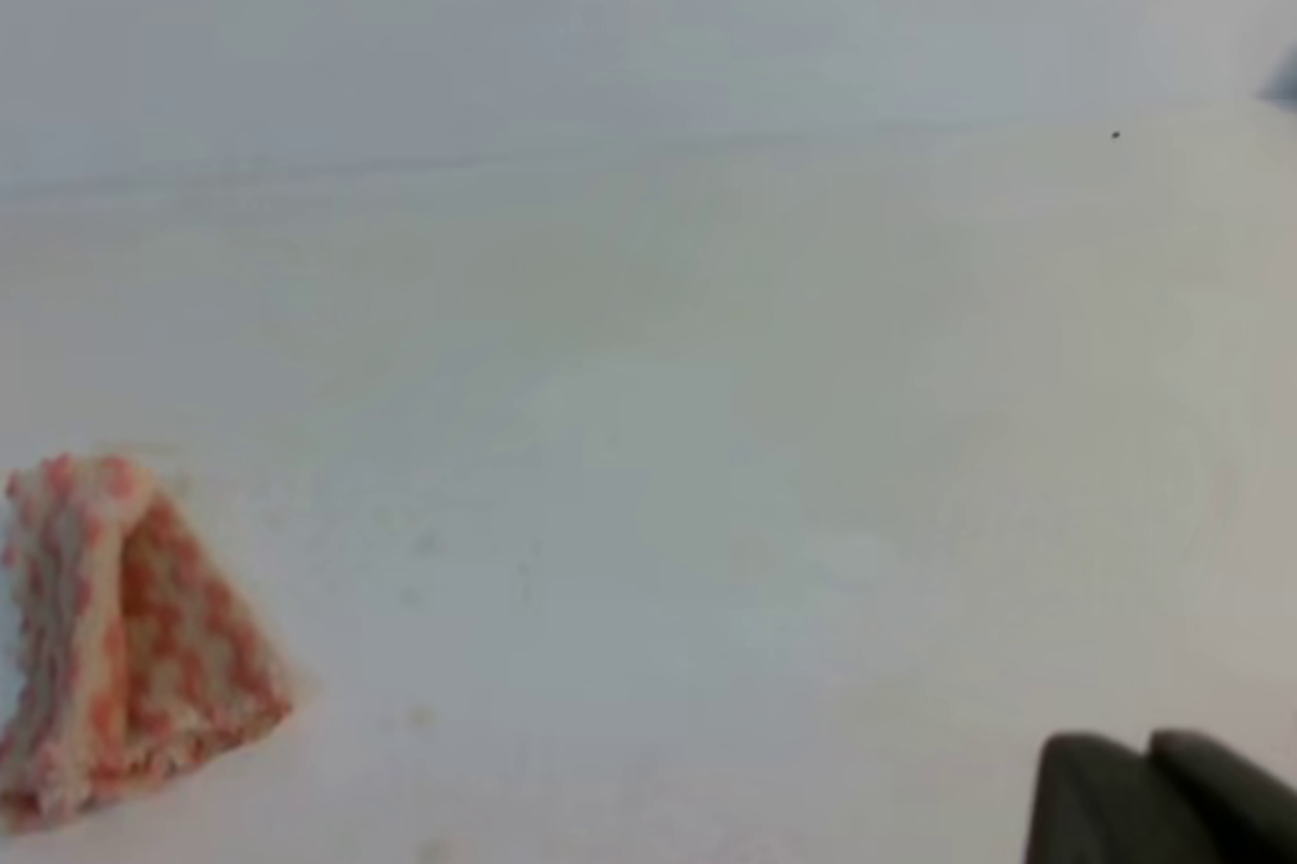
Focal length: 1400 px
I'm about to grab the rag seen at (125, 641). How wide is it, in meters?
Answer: Looks like 0.065 m.
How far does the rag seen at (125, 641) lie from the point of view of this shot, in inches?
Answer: Roughly 13.8 in.
